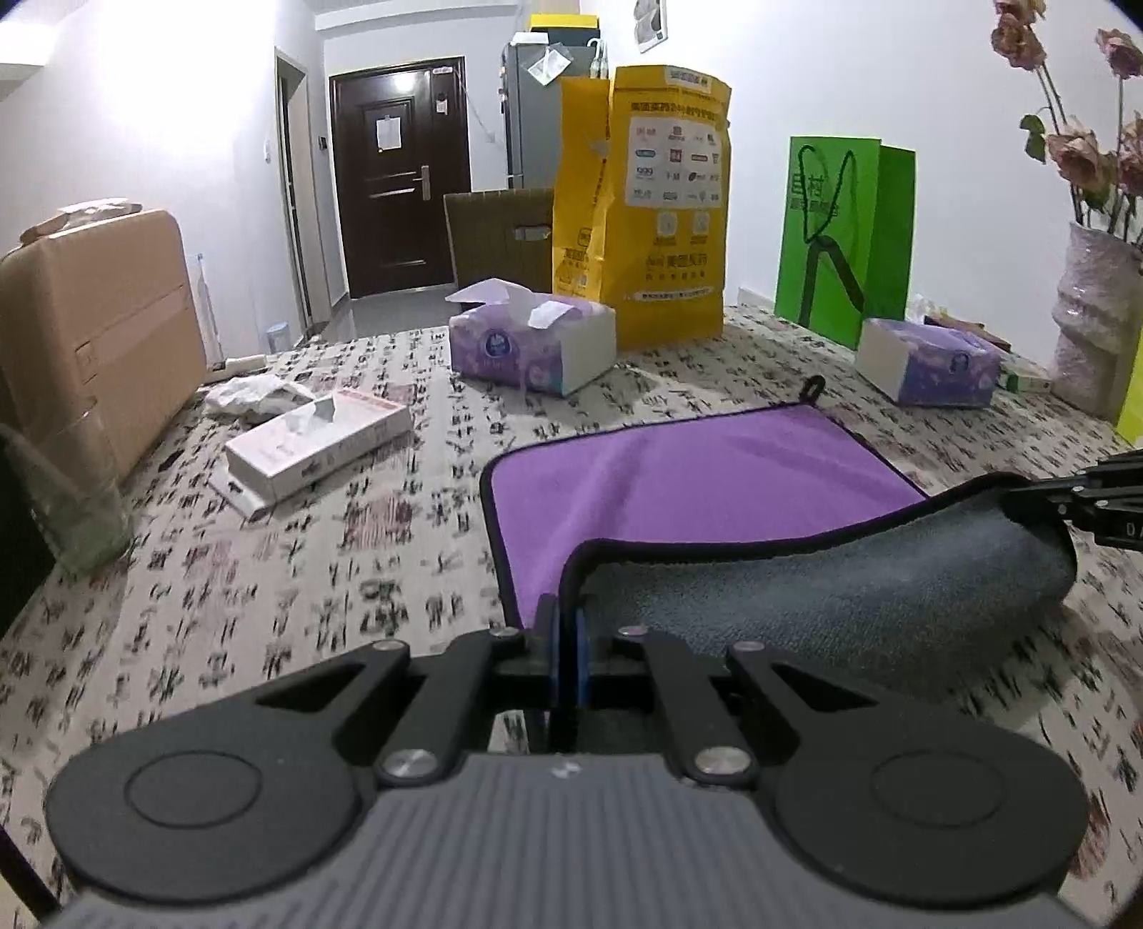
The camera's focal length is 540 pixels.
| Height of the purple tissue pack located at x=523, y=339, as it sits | 3 inches |
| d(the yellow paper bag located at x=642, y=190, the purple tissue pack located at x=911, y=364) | 12 inches |
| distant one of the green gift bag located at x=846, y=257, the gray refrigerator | the gray refrigerator |
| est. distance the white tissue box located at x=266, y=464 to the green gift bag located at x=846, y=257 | 26 inches |
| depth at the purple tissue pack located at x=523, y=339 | 17 inches |
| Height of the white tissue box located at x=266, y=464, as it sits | 1 inch |
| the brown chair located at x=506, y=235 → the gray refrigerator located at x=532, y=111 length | 79 inches |
